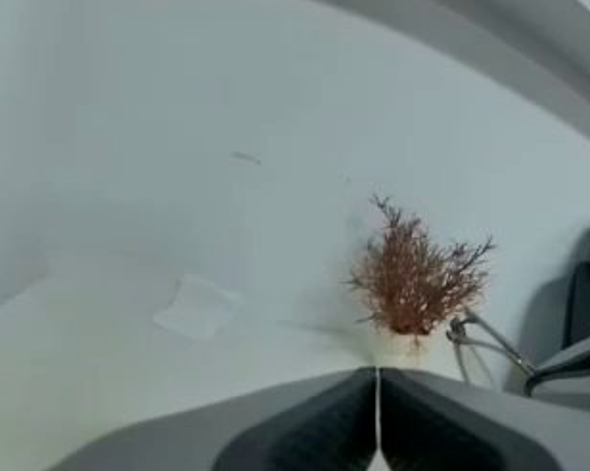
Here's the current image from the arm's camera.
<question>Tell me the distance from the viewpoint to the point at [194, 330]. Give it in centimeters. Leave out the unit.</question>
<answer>47.9</answer>
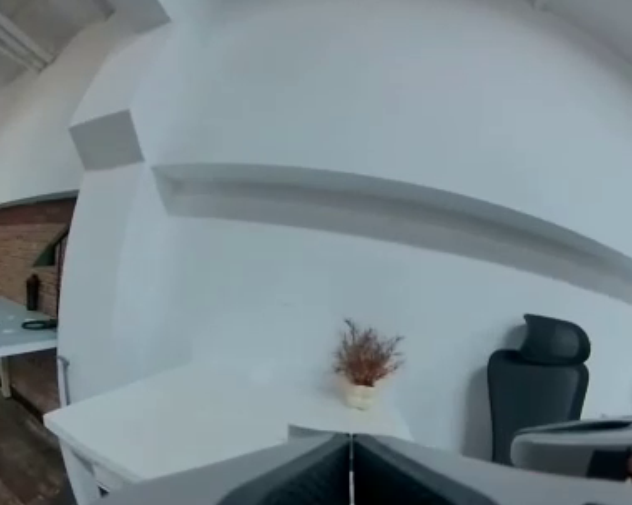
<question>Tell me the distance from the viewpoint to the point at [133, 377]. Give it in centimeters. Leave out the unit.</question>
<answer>85.3</answer>
